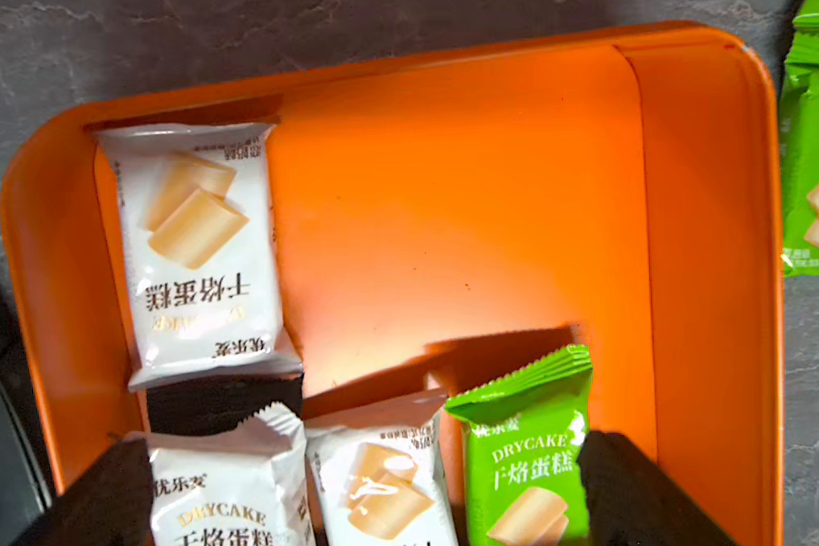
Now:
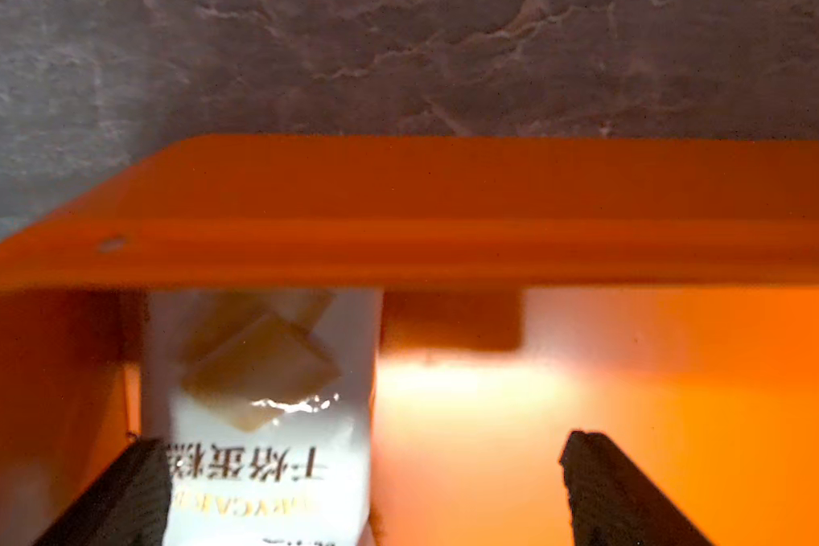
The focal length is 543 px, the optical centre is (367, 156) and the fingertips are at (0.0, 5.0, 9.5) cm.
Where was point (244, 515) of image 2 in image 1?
[201, 328]
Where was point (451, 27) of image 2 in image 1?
[288, 8]
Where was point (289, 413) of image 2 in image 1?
[220, 253]
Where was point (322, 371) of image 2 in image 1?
[236, 220]
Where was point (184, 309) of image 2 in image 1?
[144, 195]
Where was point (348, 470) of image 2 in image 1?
[264, 285]
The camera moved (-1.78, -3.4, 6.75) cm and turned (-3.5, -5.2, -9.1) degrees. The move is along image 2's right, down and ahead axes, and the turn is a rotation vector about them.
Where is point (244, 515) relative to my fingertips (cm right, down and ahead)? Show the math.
In image 1: (201, 328)
Lens distortion: small
Without the rotation = (201, 328) rotated by (3.5, 5.2, 9.1) degrees = (234, 265)
Shift in y = 265 − 515 = -250 px
Pixels from centre = 265 − 156 = 109 px
Depth = (focal length × move down − pixels from centre × move ahead) / shift = (543 × (-3.4) − 109 × 6.75) / (-250) = (-1846.2 − 735.75) / (-250) = -2581.95 / (-250) = 10.3 cm
Right of the camera ≈ -2.4 cm
Down from the camera ≈ 6.4 cm
From the fingertips = (right, down, depth) − fingertips = (-2.4, 6.4, 10.3) − (0.0, 5.0, 9.5) = (-2.4, 1.4, 0.8) cm
Would the fingertips close on that exact spot? maybe
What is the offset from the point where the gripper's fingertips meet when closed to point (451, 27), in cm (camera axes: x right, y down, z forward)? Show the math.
In image 1: (288, 8)
Lens distortion: small
Without the rotation = (288, 8) rotated by (3.5, 5.2, 9.1) degrees = (364, -34)
Shift in x = 364 − 451 = -87 px
Pixels from centre = 364 − 367 = -3 px
Depth = (focal length × move right − pixels from centre × move ahead) / shift = (543 × (-1.78) − (-3) × 6.75) / (-87) = (-966.54 − (-20.25)) / (-87) = -946.29 / (-87) = 10.9 cm
Right of the camera ≈ 1.7 cm
Down from the camera ≈ -2.4 cm
From the fingertips = (right, down, depth) − fingertips = (1.7, -2.4, 10.9) − (0.0, 5.0, 9.5) = (1.7, -7.4, 1.4) cm
Would the fingertips close on that exact spot? no
